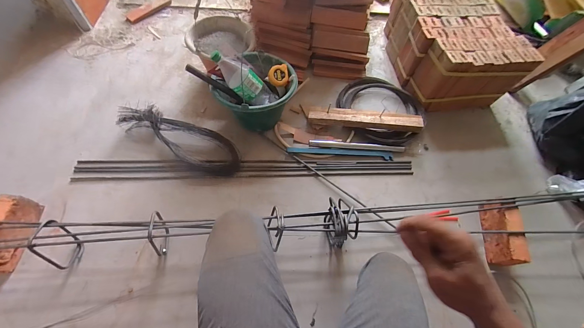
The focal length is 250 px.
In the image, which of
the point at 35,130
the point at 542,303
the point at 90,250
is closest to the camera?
the point at 90,250

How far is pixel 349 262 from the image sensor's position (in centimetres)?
75.9

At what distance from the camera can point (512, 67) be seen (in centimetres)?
80.3

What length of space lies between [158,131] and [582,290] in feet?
4.716

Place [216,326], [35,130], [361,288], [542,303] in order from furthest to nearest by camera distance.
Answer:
[35,130] → [542,303] → [361,288] → [216,326]

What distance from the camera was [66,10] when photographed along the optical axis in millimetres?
1088

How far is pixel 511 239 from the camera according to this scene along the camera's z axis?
2.273ft

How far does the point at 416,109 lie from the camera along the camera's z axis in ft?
3.183

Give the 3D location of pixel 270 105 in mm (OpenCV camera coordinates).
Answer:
(-64, -178, 766)

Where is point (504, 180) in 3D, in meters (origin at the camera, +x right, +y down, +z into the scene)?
(0.653, 0.051, 0.779)

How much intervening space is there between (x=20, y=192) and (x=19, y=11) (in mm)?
1013

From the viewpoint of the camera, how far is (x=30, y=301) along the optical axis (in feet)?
2.153

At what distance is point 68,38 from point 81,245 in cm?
99.8

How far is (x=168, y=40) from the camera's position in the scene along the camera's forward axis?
1.165 metres

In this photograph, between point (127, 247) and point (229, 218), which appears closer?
point (229, 218)

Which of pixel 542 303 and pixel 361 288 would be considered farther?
pixel 542 303

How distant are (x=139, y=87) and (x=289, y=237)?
850mm

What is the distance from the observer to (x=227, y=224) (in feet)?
1.747

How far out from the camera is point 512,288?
0.729 metres

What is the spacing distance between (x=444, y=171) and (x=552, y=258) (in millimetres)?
430

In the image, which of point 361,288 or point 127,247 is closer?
point 361,288

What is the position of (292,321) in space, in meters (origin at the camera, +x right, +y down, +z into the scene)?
(0.000, 0.287, 0.462)

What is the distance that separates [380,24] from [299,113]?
693 mm
